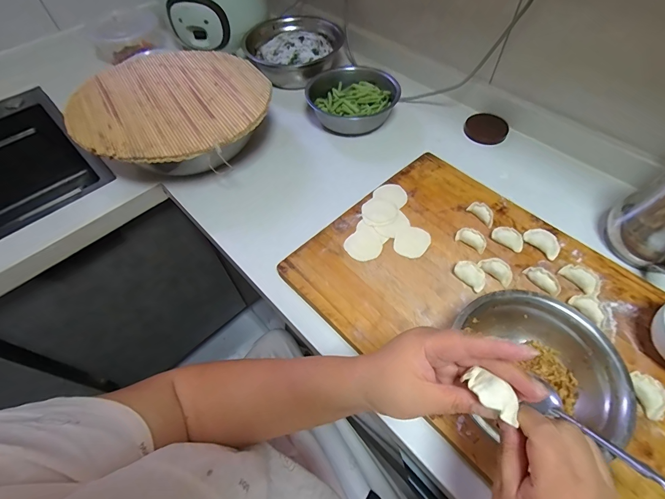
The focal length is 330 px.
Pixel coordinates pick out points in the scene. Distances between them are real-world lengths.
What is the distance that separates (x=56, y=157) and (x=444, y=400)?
41.96 inches

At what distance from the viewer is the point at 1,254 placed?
1.767 ft

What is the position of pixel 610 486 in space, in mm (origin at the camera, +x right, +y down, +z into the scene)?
(175, 149, 209)

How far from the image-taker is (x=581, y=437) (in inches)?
8.91

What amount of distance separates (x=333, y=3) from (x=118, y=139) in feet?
2.253

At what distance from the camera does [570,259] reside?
48.3cm

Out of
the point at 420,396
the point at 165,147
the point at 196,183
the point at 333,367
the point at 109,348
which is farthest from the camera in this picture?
the point at 109,348

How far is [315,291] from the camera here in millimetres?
464

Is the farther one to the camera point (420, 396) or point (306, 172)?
point (306, 172)

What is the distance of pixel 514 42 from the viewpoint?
619 millimetres

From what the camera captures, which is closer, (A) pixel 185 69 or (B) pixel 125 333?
(A) pixel 185 69

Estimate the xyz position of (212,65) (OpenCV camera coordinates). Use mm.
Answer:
(-236, -364, 656)

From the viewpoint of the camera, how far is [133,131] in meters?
0.543

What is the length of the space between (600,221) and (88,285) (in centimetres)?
95.1

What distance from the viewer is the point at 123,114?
573 millimetres

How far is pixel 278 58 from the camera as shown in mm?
749

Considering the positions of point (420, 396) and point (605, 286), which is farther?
point (605, 286)

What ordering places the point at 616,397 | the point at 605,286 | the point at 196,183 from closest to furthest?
1. the point at 616,397
2. the point at 605,286
3. the point at 196,183

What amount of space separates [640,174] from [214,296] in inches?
41.13

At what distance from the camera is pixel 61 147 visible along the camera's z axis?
851mm

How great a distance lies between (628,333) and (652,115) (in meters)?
0.586

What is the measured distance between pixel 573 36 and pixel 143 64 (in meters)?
0.846

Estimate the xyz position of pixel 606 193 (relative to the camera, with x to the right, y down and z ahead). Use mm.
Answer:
(476, -97, 578)
